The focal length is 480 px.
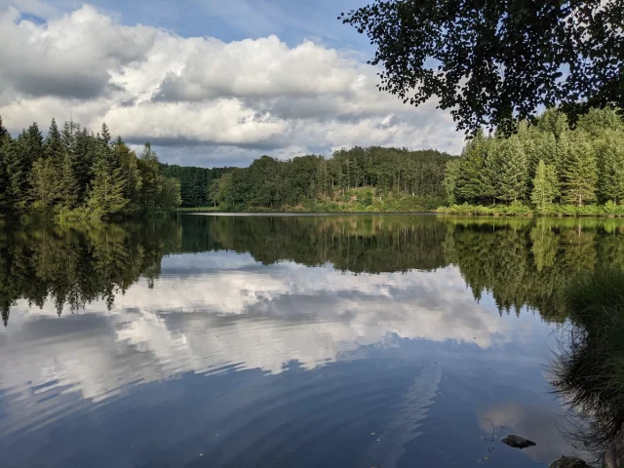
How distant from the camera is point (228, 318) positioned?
12.7m

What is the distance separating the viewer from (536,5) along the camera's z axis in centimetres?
731

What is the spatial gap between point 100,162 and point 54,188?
7117 mm

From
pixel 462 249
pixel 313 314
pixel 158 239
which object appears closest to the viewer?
pixel 313 314

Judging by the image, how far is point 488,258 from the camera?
2517 centimetres

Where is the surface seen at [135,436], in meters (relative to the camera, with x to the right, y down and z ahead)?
(-2.32, 2.65, 6.28)

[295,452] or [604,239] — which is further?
[604,239]

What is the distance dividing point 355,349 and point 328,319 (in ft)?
8.84

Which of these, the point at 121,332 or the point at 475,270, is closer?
the point at 121,332

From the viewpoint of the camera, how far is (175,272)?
21.4 meters

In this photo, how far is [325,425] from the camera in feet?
21.4

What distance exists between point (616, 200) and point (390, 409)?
84.0m

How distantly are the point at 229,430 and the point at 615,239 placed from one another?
3656 centimetres

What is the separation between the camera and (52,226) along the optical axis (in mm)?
53000

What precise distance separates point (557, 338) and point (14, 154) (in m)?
71.7

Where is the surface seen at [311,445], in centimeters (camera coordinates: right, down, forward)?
(-1, 265, 603)

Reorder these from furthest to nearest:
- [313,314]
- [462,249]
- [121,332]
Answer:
1. [462,249]
2. [313,314]
3. [121,332]

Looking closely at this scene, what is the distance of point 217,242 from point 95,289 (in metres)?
21.6

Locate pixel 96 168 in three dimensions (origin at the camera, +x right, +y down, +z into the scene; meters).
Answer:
(-30.30, -9.23, 67.31)

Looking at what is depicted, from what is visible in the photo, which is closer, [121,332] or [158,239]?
[121,332]

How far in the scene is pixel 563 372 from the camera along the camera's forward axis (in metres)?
8.40

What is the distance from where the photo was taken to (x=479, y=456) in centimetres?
571

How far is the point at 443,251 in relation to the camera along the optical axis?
30828mm
